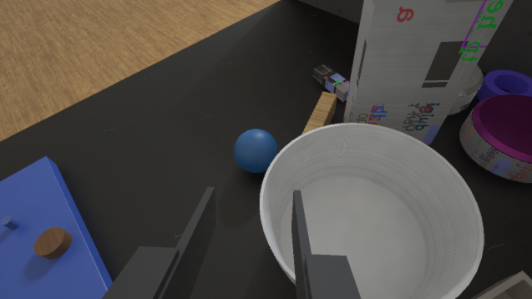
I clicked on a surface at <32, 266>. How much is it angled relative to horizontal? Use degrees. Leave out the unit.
0

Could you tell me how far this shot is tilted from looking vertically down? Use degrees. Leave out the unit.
39

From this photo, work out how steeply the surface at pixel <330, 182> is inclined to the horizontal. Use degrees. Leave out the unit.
1

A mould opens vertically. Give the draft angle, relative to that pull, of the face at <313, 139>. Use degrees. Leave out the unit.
5

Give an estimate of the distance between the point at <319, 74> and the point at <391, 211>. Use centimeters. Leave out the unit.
18.7

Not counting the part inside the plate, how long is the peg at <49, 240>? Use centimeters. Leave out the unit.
1.0

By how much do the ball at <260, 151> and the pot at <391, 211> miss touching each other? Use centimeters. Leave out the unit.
2.6

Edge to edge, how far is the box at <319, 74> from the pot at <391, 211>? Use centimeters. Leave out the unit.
10.1

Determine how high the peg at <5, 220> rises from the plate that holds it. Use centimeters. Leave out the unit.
1.1

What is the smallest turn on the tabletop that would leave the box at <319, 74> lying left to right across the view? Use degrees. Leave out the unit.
58

